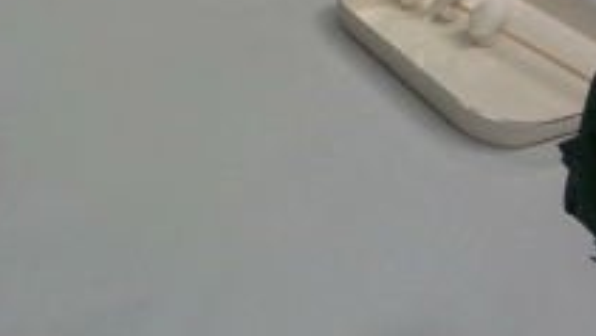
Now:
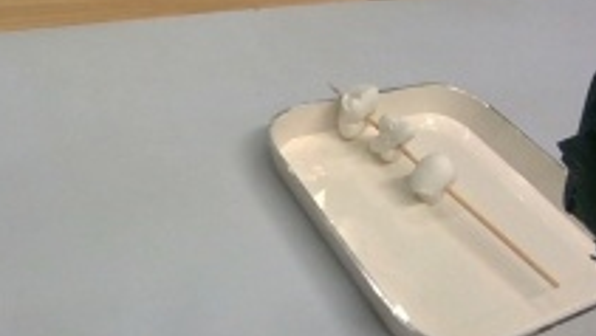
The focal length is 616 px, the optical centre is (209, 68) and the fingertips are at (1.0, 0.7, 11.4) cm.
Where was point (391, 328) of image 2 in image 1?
[463, 129]
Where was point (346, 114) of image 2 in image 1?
out of view
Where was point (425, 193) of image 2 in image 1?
[481, 34]
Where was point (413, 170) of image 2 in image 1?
[469, 19]
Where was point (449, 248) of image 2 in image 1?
[508, 74]
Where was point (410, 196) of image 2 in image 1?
[470, 42]
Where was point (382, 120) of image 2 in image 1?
out of view
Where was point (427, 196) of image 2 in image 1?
[484, 36]
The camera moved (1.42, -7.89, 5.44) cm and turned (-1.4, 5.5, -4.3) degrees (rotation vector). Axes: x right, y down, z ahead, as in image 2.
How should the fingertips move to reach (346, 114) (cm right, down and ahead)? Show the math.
In image 1: out of view, so can't triangulate
Depth: about 33.6 cm
Right of the camera = (x - centre x) * depth / focal length = (346 - 209) * 33.6 / 616 = 7.5 cm
Down from the camera = (y - centre y) * depth / focal length = (114 - 68) * 33.6 / 616 = 2.5 cm
Offset = (right, down, depth) - fingertips = (7.5, 2.5, 33.6) - (1.0, 0.7, 11.4) = (6.5, 1.8, 22.2) cm
Between the fingers? no
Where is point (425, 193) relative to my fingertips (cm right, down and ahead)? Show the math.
In image 1: (481, 34)
Lens distortion: small
With the camera's turn undone = (481, 34) rotated by (1.4, -5.5, 4.3) degrees = (416, 38)
Shift in y = 38 - 193 = -155 px
Pixels from centre = 38 - 68 = -30 px
Depth = (focal length * move down - pixels from centre * move ahead) / shift = (616 * (-7.89) - (-30) * 5.44) / (-155) = (-4860.24 - (-163.2)) / (-155) = -4697.04 / (-155) = 30.3 cm
Right of the camera = (x - centre x) * depth / focal length = (425 - 209) * 30.3 / 616 = 10.6 cm
Down from the camera = (y - centre y) * depth / focal length = (193 - 68) * 30.3 / 616 = 6.1 cm
Offset = (right, down, depth) - fingertips = (10.6, 6.1, 30.3) - (1.0, 0.7, 11.4) = (9.6, 5.4, 18.9) cm
Between the fingers? no
